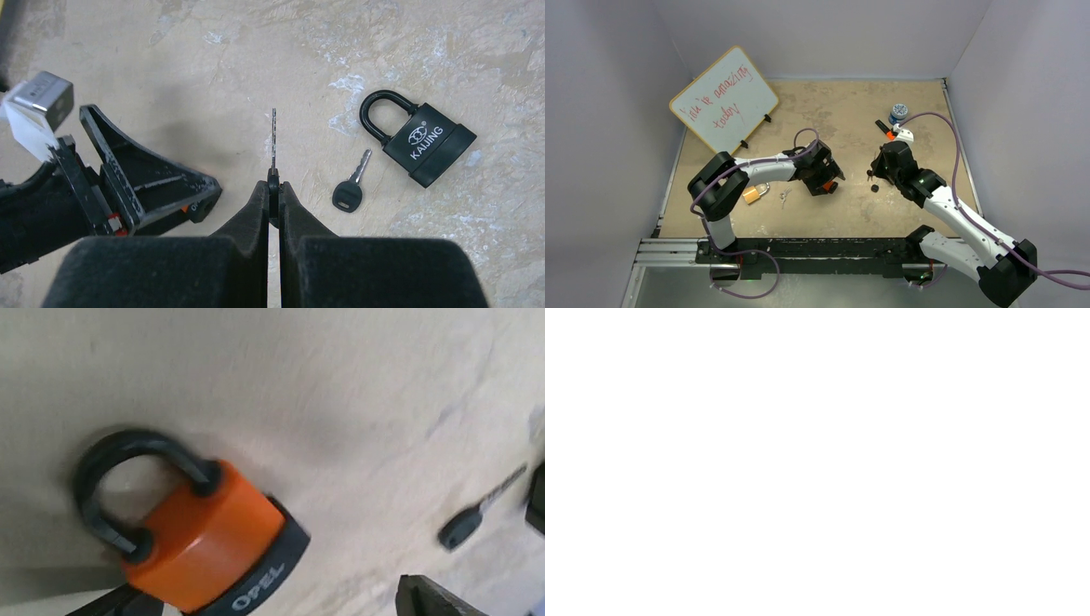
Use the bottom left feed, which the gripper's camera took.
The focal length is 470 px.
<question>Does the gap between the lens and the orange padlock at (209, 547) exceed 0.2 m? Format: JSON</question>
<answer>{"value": false}</answer>
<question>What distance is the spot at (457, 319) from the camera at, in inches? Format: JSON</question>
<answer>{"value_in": 5.9}</answer>
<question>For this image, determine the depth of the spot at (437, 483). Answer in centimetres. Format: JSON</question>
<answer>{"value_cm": 21.1}</answer>
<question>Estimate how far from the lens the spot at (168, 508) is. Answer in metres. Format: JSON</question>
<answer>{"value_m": 0.131}</answer>
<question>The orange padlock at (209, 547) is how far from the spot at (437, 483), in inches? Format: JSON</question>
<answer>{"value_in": 5.0}</answer>
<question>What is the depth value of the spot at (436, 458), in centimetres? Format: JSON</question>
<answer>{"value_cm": 19.7}</answer>
